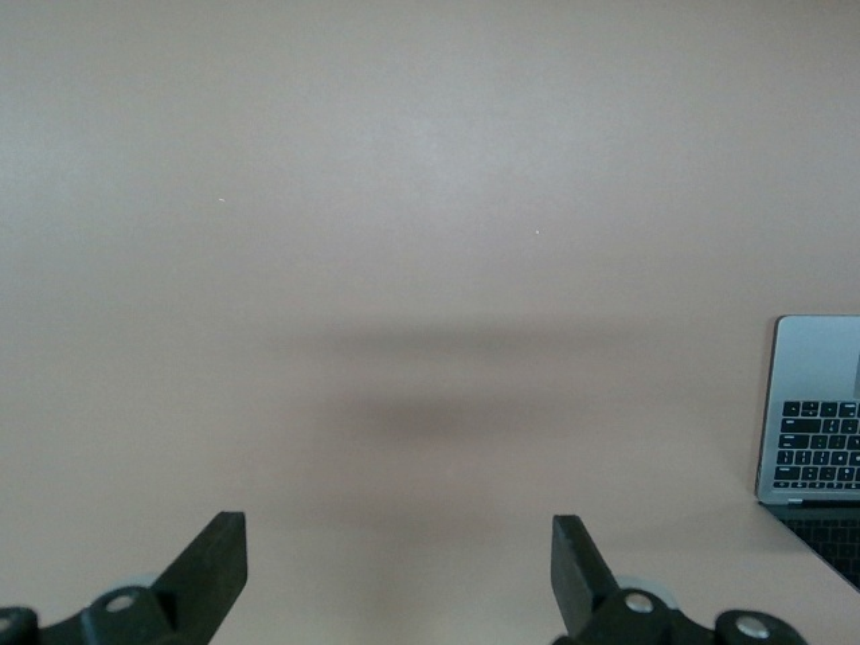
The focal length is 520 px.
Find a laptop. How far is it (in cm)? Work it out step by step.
Position in the image: (808, 483)
Opposite edges: (808, 316), (808, 543)
Size in the image = 543 - 316 = 227 px
Actual size ≈ 22.5 cm
Distance from the camera = focal length × actual size / size in the image = 520 × 22.5 / 227 = 51.5 cm
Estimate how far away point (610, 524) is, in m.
0.589
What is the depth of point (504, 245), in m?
0.536
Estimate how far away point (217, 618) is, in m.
0.129
